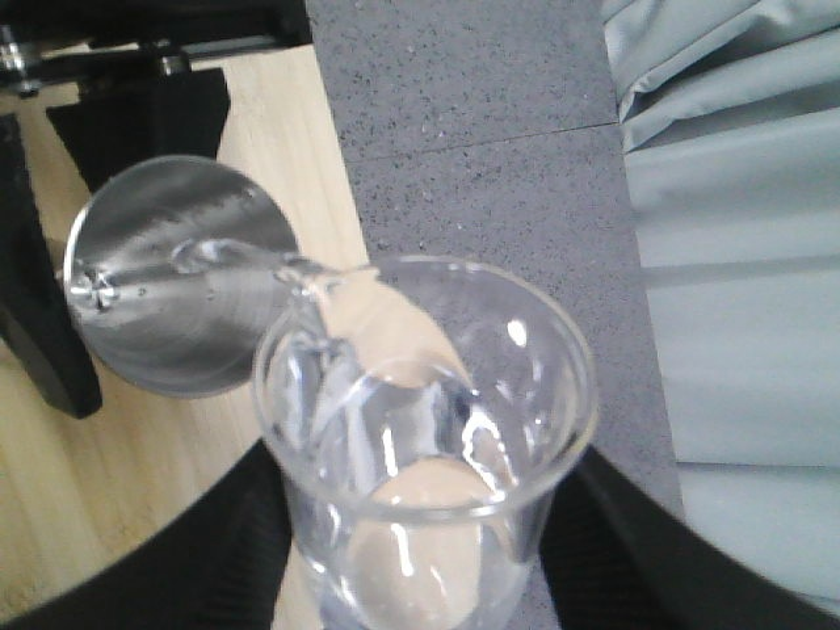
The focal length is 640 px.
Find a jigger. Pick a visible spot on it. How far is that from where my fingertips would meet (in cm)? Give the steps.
Where the fingertips would meet: at (429, 476), depth: about 11.7 cm
Jigger: at (176, 274), depth: about 12.7 cm
Ahead = object depth - fingertip depth = 12.7 - 11.7 = 1.0 cm
Right of the fingertips: about -5.0 cm
Down from the fingertips: about -3.7 cm
Total distance = sqrt(ahead^2 + right^2 + down^2) = sqrt(1.0^2 + (-5.0)^2 + (-3.7)^2) = 6.3 cm
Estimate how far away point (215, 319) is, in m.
0.130
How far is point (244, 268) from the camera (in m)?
0.133
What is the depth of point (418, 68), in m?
0.386
